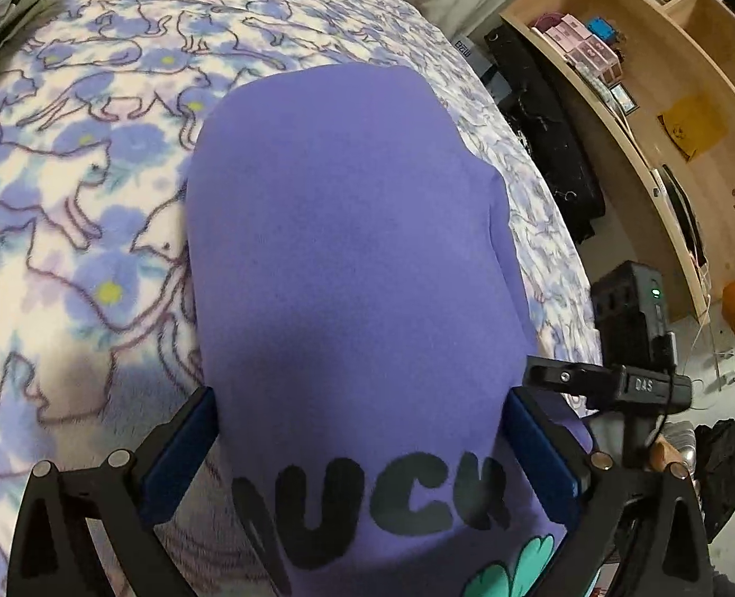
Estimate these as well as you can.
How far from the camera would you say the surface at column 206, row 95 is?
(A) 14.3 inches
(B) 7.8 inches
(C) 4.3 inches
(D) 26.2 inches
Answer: (B) 7.8 inches
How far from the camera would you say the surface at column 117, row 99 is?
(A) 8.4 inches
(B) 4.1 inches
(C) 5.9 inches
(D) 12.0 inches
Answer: (C) 5.9 inches
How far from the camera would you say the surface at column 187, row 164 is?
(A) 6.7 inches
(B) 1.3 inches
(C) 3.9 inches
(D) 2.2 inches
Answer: (A) 6.7 inches
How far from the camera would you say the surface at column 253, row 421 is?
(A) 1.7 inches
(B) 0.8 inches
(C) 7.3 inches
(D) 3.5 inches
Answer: (D) 3.5 inches
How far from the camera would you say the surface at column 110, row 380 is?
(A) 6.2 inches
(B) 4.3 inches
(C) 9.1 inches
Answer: (B) 4.3 inches
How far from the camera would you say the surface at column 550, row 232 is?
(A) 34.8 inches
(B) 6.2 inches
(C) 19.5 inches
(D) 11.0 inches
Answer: (C) 19.5 inches
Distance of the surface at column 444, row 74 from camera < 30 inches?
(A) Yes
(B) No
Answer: (A) Yes
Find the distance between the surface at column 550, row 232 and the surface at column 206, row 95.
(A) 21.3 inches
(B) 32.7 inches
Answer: (A) 21.3 inches
